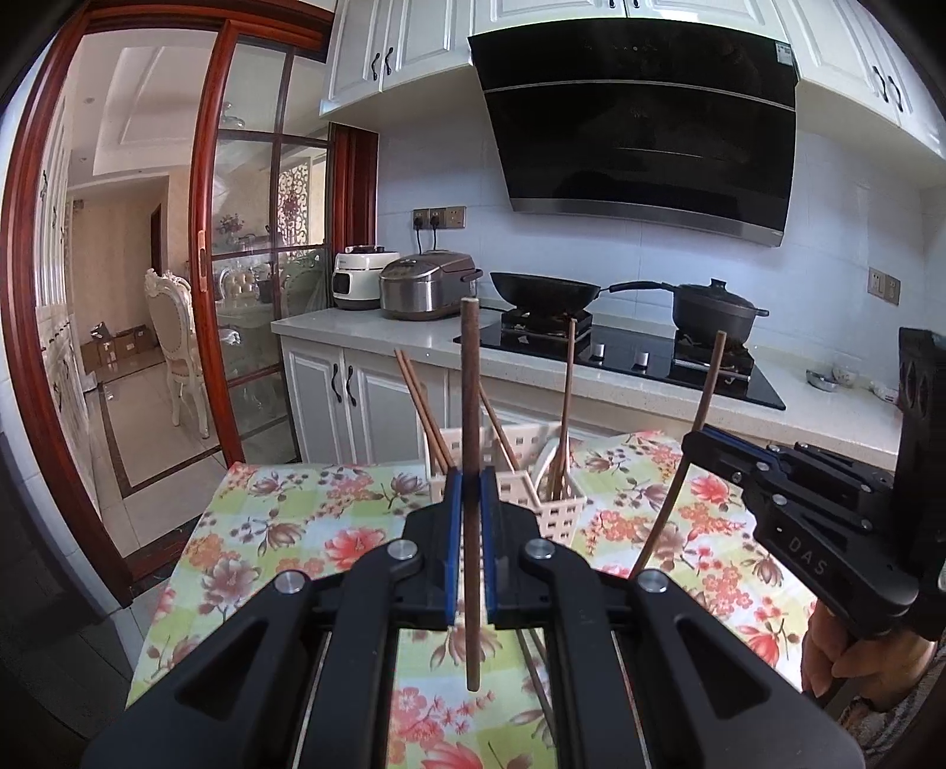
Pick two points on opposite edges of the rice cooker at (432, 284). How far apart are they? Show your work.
True size ≈ 31.5 cm
Endpoints: (379, 288), (473, 282)
Size in pixels = √((473 - 379)² + (288 - 282)²) = 94 px
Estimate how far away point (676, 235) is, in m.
0.976
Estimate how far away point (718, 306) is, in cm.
67.5
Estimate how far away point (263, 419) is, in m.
1.406
